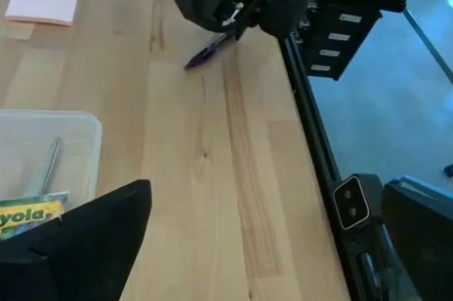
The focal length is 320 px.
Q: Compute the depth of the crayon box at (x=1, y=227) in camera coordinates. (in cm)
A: 22.0 centimetres
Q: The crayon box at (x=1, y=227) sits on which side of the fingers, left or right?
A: left
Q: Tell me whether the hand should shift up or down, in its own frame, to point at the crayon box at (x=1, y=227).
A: down
